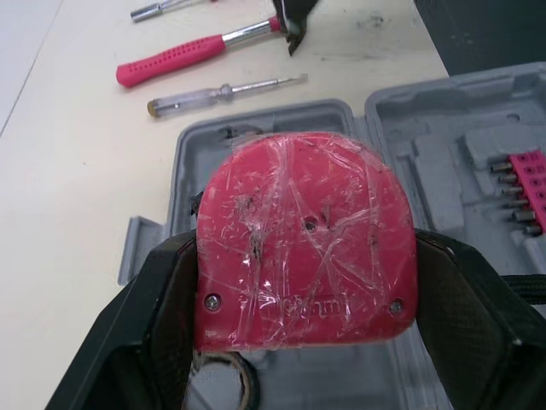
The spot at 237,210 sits 8.9 cm from the camera.
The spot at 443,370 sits 7.7 cm from the camera.
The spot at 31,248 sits 23.2 cm from the camera.
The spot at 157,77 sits 30.2 cm from the camera.
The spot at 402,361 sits 14.7 cm from the camera.
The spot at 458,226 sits 16.8 cm from the camera.
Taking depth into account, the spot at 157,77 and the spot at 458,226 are 27.2 cm apart.
